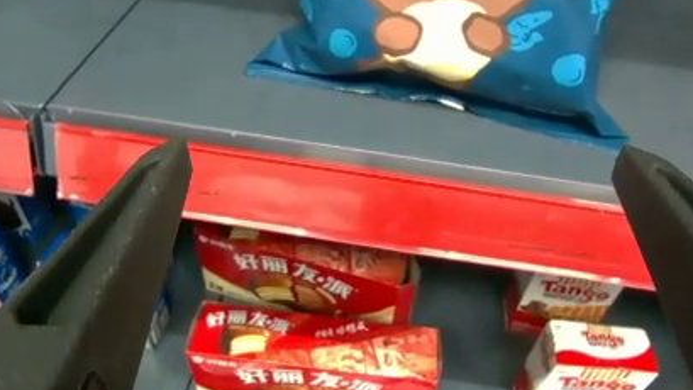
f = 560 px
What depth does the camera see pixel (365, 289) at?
~606 mm.
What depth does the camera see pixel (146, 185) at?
~104 mm.
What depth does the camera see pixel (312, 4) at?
~286 mm.
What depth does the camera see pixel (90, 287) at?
~83 mm.
